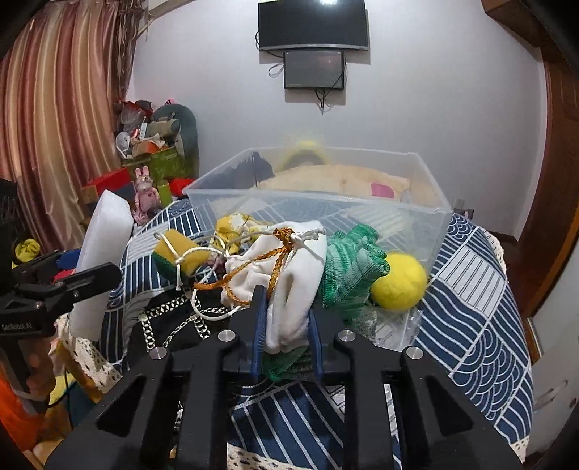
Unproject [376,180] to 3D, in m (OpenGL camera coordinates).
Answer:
(0.130, 0.084, -0.287)

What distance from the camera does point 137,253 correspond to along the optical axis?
10.25 inches

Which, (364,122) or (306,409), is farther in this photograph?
(364,122)

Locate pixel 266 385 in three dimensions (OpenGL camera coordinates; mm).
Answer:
(-11, -97, -128)

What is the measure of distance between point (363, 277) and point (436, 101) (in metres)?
1.646

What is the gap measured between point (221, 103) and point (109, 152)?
0.981 meters

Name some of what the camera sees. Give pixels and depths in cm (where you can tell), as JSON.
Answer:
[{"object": "yellow ball", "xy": [398, 282], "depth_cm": 14.5}, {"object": "black chain bag", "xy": [170, 318]}, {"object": "blue patterned cloth", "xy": [470, 307], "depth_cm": 14.1}, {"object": "yellow-green sponge", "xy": [180, 249], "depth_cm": 16.5}, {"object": "clear plastic bin", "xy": [318, 202]}, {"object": "green knit glove", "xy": [347, 274], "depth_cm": 10.3}]

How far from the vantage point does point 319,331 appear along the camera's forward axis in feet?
0.274

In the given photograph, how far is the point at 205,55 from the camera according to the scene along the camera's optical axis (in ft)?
3.932

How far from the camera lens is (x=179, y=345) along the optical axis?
11.9cm

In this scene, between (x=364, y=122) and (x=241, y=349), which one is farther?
(x=364, y=122)

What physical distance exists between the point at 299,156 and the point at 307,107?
1282 millimetres

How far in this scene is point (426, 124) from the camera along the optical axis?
3.721ft

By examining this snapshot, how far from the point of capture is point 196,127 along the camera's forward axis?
59.52 inches

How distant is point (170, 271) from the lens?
0.539ft

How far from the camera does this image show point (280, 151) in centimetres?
31.1

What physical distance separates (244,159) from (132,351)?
0.938ft

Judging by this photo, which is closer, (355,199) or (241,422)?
(241,422)
